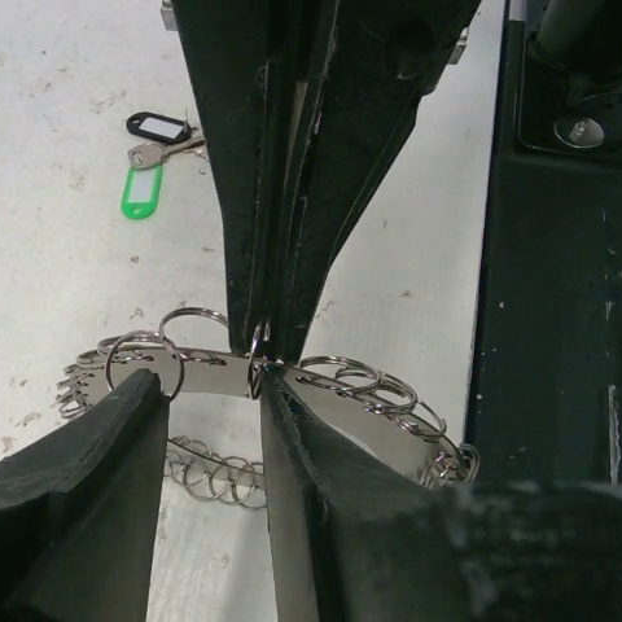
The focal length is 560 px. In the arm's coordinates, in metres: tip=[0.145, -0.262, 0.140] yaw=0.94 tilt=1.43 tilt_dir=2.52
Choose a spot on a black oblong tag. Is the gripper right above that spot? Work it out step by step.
Black oblong tag: pixel (149, 126)
Going straight down, the gripper lands at: (230, 500)
Gap right in the image: about -0.058 m
Gap up in the image: about 0.250 m
Image right, in the arm's axes = (cos(yaw), sin(yaw)) = (cos(0.94), sin(0.94)) = (0.590, 0.808)
Image up, in the arm's axes = (-sin(yaw), cos(yaw)) = (-0.808, 0.590)
Move = gap right * image right + gap up * image up = -0.058 * (0.590, 0.808) + 0.250 * (-0.808, 0.590) = (-0.236, 0.101) m
Target = tip + move = (0.145, -0.262) + (-0.236, 0.101) = (-0.091, -0.161) m
Length of the move = sqrt((-0.236)^2 + 0.101^2) = 0.257 m
Lined up (within 0.02 m)? 0.257 >= 0.02, so no
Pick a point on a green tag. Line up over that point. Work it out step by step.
Green tag: pixel (141, 182)
Going straight down, the gripper lands at: (230, 500)
Gap right in the image: about -0.059 m
Gap up in the image: about 0.200 m
Image right, in the arm's axes = (cos(yaw), sin(yaw)) = (cos(0.94), sin(0.94)) = (0.590, 0.808)
Image up, in the arm's axes = (-sin(yaw), cos(yaw)) = (-0.808, 0.590)
Move = gap right * image right + gap up * image up = -0.059 * (0.590, 0.808) + 0.200 * (-0.808, 0.590) = (-0.196, 0.070) m
Target = tip + move = (0.145, -0.262) + (-0.196, 0.070) = (-0.051, -0.192) m
Length of the move = sqrt((-0.196)^2 + 0.070^2) = 0.208 m
Lined up before the move (within 0.02 m)? 0.208 >= 0.02, so no
